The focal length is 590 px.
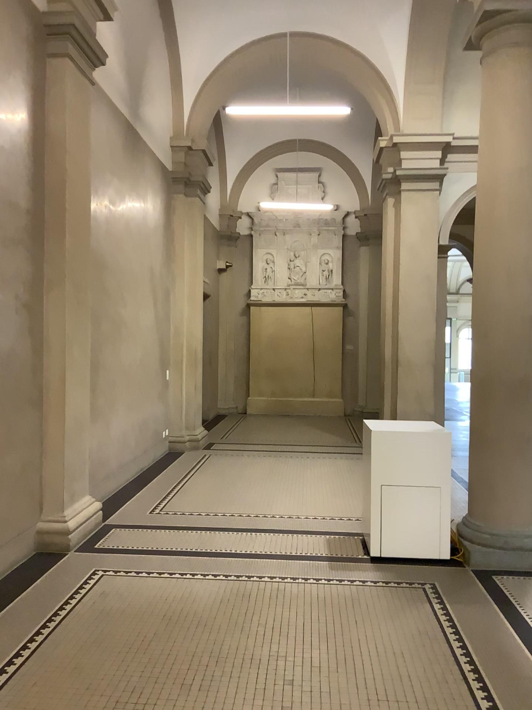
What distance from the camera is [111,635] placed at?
3283mm

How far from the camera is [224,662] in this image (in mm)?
3020

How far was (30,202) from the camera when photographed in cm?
450

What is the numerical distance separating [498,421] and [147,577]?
2.82 metres

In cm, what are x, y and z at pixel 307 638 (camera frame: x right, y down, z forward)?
(24, 161, 328)

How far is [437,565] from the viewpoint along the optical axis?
443 centimetres

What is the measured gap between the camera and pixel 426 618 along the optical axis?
3523 mm

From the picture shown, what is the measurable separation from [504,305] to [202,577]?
2954 mm

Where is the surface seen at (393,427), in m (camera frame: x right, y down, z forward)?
(1.01, 0.63, 4.64)

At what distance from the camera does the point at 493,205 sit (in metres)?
4.52

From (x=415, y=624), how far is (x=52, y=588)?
7.61ft

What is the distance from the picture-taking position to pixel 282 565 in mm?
4324

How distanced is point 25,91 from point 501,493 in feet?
15.3

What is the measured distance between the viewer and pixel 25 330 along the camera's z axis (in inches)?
173

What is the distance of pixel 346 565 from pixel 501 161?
3286 millimetres

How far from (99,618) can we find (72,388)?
1933 millimetres

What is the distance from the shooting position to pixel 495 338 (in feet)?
14.8

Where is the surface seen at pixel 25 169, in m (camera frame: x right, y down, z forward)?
(-1.78, -1.32, 4.38)
